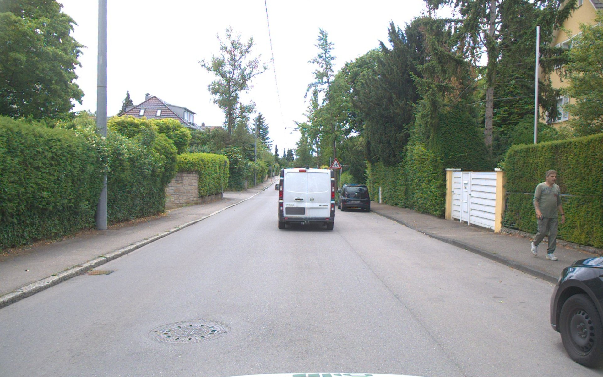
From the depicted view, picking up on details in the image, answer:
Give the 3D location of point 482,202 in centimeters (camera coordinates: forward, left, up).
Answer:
(1781, -617, -57)

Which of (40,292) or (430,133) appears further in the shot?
(430,133)

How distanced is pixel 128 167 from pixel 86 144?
360 centimetres

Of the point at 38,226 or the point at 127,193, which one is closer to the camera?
the point at 38,226

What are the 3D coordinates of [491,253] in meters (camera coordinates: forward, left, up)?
(11.31, -4.14, -1.44)

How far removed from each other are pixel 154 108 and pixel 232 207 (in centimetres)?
3985

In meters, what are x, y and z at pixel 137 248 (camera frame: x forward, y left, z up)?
(12.03, 4.01, -1.43)

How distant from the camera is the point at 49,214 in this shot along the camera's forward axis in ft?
37.6

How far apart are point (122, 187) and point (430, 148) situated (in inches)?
518

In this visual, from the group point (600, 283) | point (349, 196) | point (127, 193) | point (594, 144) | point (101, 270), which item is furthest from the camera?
point (349, 196)

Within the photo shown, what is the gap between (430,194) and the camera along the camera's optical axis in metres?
22.9

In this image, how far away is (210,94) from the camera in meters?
52.6

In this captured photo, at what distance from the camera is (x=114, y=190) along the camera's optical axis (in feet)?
50.5

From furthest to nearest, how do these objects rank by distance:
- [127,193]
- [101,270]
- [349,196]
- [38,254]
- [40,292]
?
1. [349,196]
2. [127,193]
3. [38,254]
4. [101,270]
5. [40,292]

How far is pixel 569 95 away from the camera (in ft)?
52.8

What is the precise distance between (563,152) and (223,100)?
45.4 m

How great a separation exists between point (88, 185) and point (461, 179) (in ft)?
44.4

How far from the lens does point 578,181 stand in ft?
37.7

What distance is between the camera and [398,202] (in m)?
30.8

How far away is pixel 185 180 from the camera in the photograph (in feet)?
96.9

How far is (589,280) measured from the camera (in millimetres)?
4542

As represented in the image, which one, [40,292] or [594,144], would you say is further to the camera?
[594,144]

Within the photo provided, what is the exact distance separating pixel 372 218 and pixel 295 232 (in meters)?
7.74
